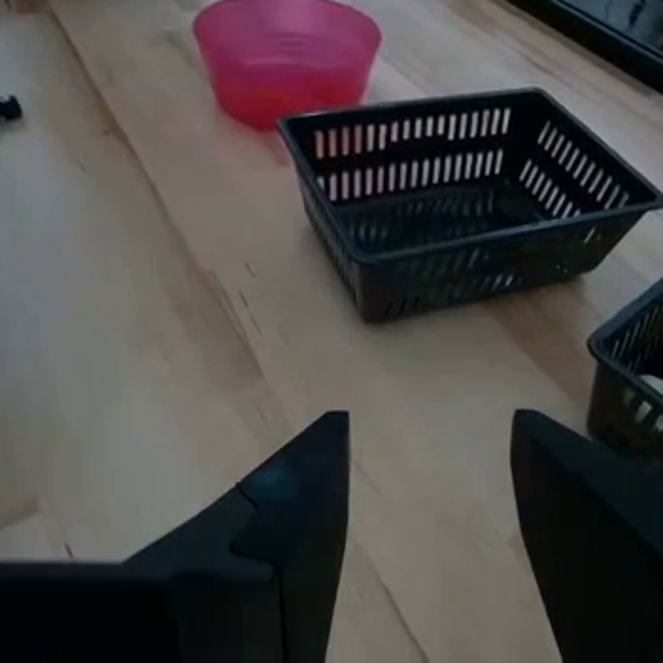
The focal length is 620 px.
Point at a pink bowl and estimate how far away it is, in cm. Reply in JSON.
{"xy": [286, 42], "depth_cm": 43.4}
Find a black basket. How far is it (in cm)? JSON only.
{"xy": [475, 201], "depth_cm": 35.0}
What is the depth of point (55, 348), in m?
0.257
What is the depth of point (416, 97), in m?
0.435
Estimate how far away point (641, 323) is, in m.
0.237
